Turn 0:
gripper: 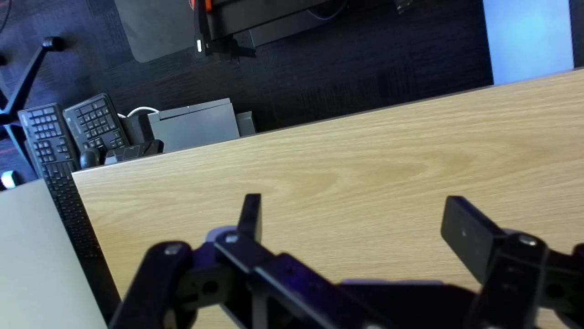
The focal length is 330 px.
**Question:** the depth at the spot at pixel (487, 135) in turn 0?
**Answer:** 44.4 centimetres

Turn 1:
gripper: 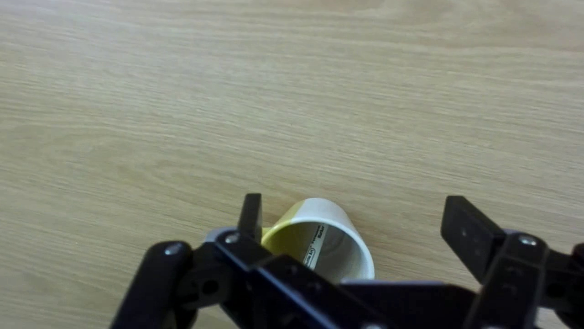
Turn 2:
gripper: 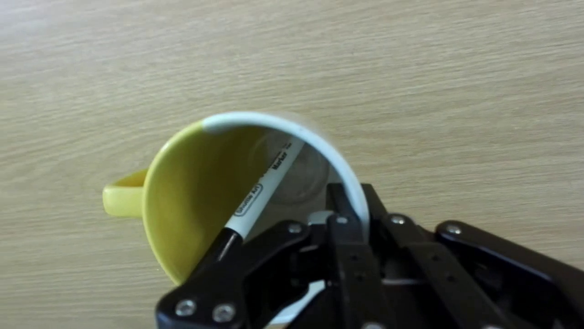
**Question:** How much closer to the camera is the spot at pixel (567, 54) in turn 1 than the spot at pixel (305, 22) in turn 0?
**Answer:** 86.7 centimetres

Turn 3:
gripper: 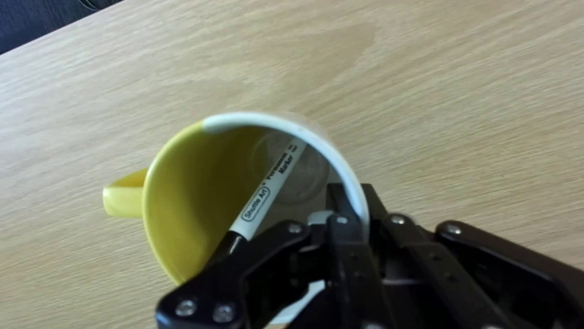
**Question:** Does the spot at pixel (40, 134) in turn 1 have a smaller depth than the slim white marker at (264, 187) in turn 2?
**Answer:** no

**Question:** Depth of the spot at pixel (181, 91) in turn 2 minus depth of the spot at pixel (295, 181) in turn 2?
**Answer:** 6.6 centimetres

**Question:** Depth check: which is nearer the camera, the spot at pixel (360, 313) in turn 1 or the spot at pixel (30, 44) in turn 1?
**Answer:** the spot at pixel (360, 313) in turn 1

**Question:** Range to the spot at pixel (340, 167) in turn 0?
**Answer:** 50.9 centimetres

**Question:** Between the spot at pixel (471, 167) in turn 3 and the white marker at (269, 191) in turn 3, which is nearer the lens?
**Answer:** the white marker at (269, 191) in turn 3

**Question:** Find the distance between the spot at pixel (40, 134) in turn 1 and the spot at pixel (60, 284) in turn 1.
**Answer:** 19.9 centimetres

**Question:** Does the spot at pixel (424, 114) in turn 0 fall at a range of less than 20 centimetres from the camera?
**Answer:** no

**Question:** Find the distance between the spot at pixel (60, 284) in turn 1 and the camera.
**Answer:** 44.2 centimetres

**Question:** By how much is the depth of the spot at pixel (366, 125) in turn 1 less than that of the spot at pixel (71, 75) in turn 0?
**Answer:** 121.7 centimetres

